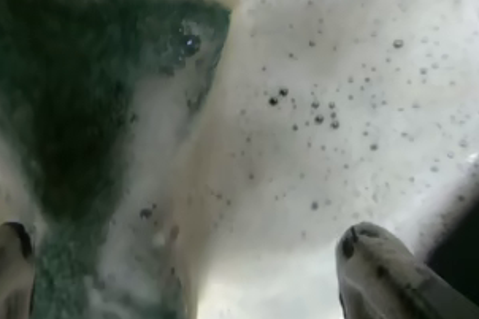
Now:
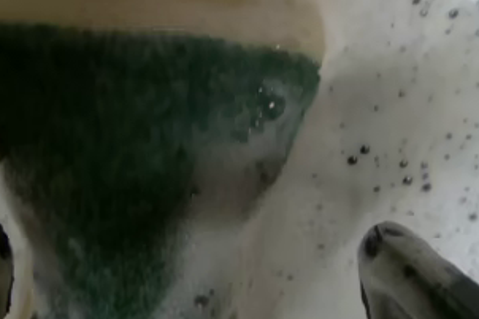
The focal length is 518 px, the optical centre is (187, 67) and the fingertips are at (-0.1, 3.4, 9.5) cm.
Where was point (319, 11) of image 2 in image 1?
out of view
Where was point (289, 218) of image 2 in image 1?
[222, 148]
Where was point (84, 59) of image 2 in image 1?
[35, 8]
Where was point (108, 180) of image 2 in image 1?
[60, 109]
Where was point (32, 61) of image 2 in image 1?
out of view
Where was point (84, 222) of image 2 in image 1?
[43, 145]
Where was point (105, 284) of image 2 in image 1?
[63, 199]
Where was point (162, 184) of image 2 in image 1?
[105, 112]
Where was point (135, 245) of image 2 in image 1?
[86, 164]
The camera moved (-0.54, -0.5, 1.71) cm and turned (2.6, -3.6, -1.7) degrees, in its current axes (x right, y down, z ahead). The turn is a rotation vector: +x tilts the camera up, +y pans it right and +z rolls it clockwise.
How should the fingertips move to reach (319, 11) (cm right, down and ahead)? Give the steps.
Match in image 1: out of view, so can't triangulate
Estimated depth ≈ 9.1 cm
Right of the camera = (x − centre x) × depth / focal length = (319 − 187) × 9.1 / 518 = 2.3 cm
Down from the camera = (y − centre y) × depth / focal length = (11 − 67) × 9.1 / 518 = -1.0 cm
Offset = (right, down, depth) − fingertips = (2.3, -1.0, 9.1) − (-0.1, 3.4, 9.5) = (2.4, -4.4, -0.4) cm
Between the fingers? no
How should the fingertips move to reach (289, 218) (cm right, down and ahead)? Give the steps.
Match in image 1: (222, 148)
Lens distortion: small
Corrected for the turn = (222, 148) rotated by (-2.6, 3.6, 1.7) degrees = (252, 174)
Disparity in y = 174 − 218 = -44 px
Pixels from centre = 174 − 67 = 107 px
Depth = (focal length × move down − pixels from centre × move ahead) / disparity = (518 × (-0.5) − 107 × 1.71) / (-44) = (-259 − 182.97) / (-44) = -441.97 / (-44) = 10.0 cm
Right of the camera = (x − centre x) × depth / focal length = (289 − 187) × 10.0 / 518 = 2.0 cm
Down from the camera = (y − centre y) × depth / focal length = (218 − 67) × 10.0 / 518 = 2.9 cm
Offset = (right, down, depth) − fingertips = (2.0, 2.9, 10.0) − (-0.1, 3.4, 9.5) = (2.1, -0.5, 0.5) cm
Between the fingers? maybe
